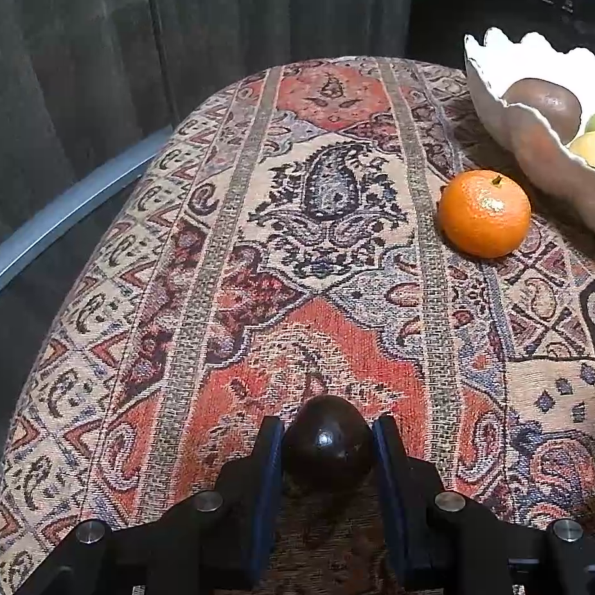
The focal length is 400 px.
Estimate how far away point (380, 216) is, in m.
0.201
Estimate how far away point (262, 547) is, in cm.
7.0
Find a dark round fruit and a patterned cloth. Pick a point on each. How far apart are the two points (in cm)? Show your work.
Dark round fruit: at (330, 443), depth ≈ 10.9 cm
Patterned cloth: at (276, 263), depth ≈ 18.3 cm
Difference across the image ≈ 6.7 cm
Depth difference = 18.3 − 10.9 = 7.4 cm
Distance = √(difference across the image² + depth difference²) = √(6.7² + 7.4²) = 10.0 cm
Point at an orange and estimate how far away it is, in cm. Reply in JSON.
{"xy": [484, 211], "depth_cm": 17.0}
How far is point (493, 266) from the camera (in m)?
0.191
